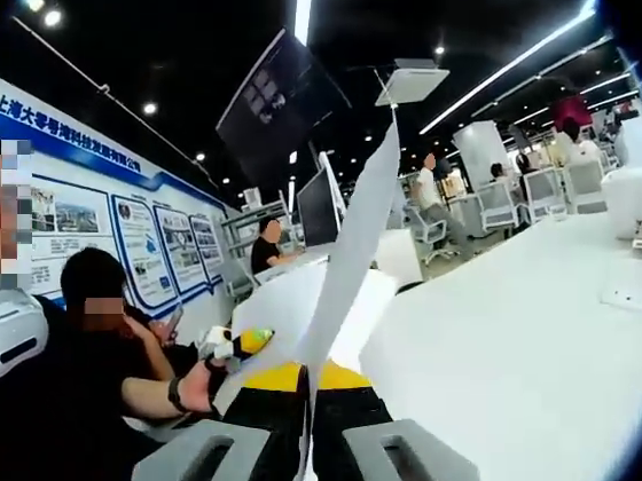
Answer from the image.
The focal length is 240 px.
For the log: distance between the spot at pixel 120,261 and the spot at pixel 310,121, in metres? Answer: 1.78
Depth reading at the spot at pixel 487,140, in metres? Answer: 4.49
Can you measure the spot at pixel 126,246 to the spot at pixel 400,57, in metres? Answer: 3.63
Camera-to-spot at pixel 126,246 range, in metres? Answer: 1.55
